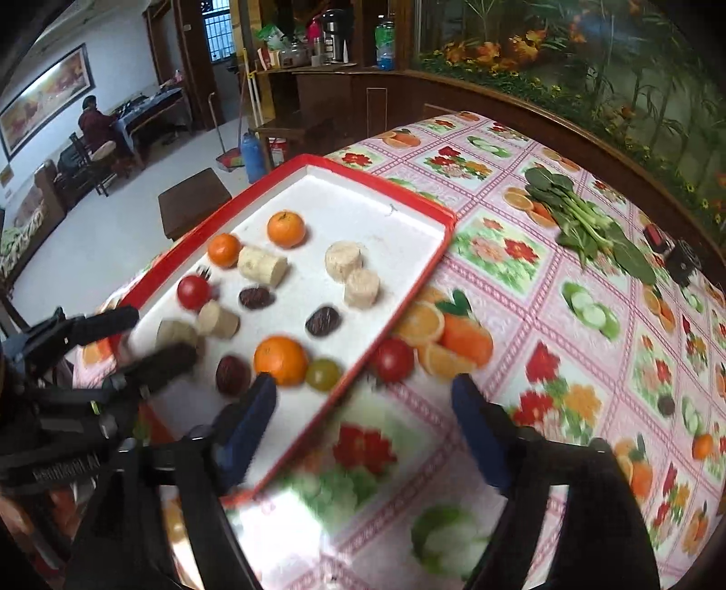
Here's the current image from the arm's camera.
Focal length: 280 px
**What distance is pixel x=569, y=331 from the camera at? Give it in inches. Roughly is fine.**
8 inches

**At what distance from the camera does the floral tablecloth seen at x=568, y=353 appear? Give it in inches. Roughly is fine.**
8 inches

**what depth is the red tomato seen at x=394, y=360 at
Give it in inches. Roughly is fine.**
7 inches

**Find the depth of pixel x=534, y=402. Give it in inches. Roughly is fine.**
7 inches

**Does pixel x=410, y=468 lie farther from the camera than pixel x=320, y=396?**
nope

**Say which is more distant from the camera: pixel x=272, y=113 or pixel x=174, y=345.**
pixel x=272, y=113

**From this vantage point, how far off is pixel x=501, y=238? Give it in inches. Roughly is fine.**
11 inches

